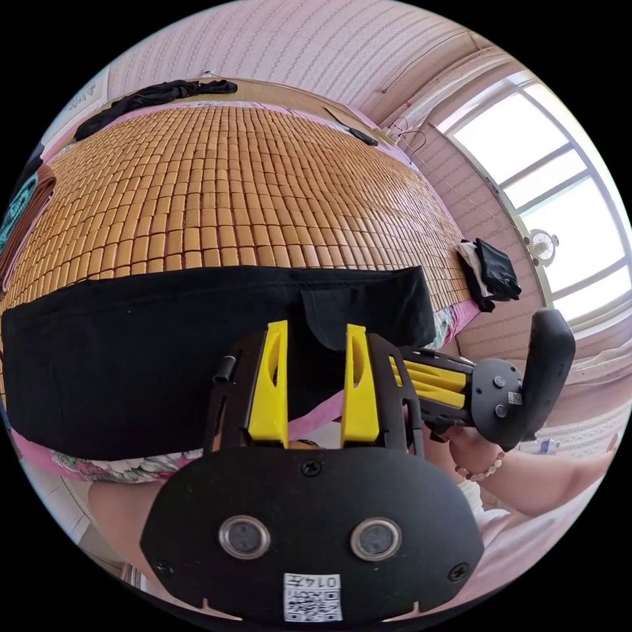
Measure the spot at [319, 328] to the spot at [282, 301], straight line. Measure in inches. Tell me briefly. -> A string stretched from the spot at [319, 328] to the spot at [282, 301] would measure 2.6 in.
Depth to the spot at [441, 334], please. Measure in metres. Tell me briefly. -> From the viewpoint of this photo, the spot at [441, 334] is 0.471 m away.
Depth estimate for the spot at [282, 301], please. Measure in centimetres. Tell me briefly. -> Along the camera's viewing axis, the spot at [282, 301] is 25.4 cm out.
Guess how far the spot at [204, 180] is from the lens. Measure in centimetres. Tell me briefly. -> The estimated depth of the spot at [204, 180] from the camera is 26.2 cm.
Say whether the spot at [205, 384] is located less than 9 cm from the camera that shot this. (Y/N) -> N.
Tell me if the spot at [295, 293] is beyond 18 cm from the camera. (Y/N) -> Y.
